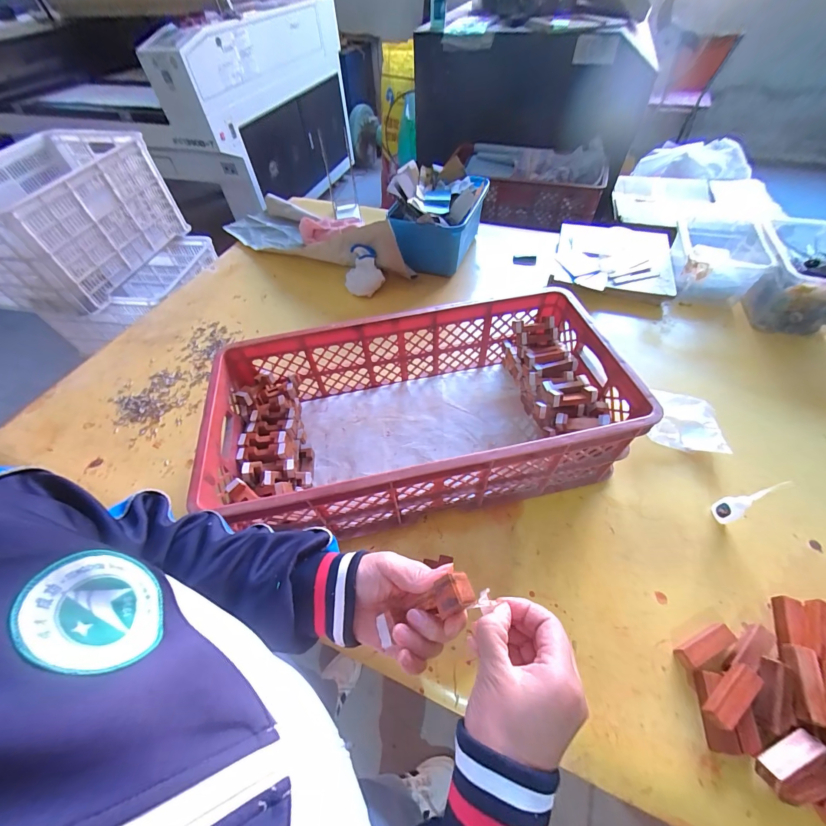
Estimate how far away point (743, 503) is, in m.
0.516
